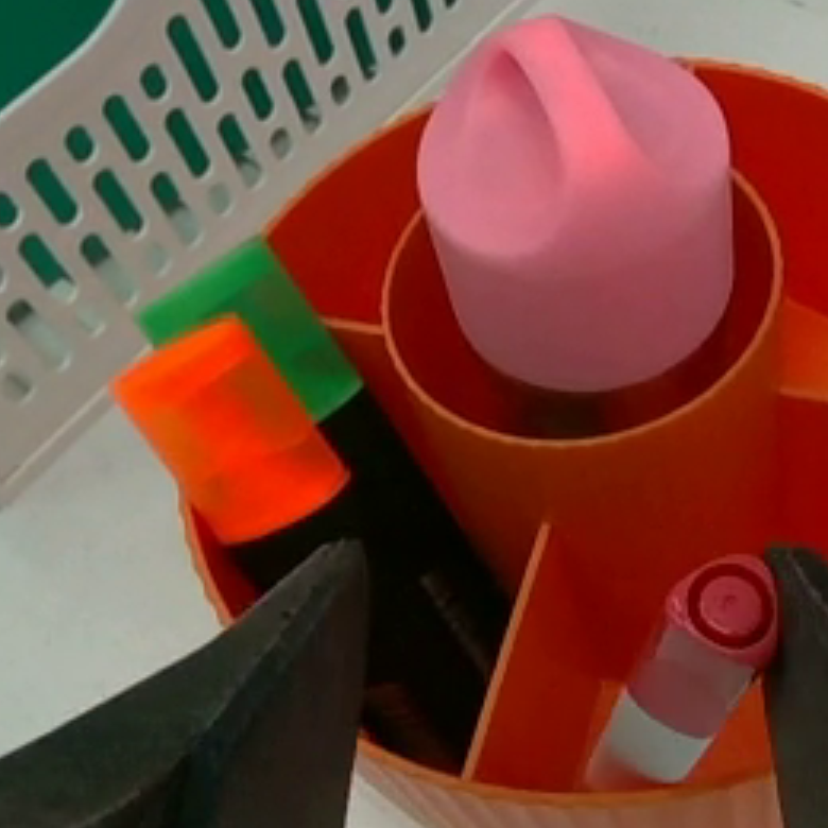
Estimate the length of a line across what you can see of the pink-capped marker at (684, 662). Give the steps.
True span ≈ 1.1 cm
Endpoints: (650, 646), (742, 690)
Apparent span = √((742 − 650)² + (690 − 646)²) = 102 px
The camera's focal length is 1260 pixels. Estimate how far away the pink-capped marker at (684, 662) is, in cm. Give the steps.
Distance from the camera = focal length × true span ÷ apparent span = 1260 × 1.1 ÷ 102 = 13.6 cm
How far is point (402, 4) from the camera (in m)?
0.361
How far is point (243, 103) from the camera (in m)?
0.330
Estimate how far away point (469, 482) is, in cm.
19.9
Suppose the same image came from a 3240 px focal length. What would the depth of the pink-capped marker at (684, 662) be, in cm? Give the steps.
Distance from the camera = focal length × true span ÷ apparent span = 3240 × 1.1 ÷ 102 = 34.9 cm
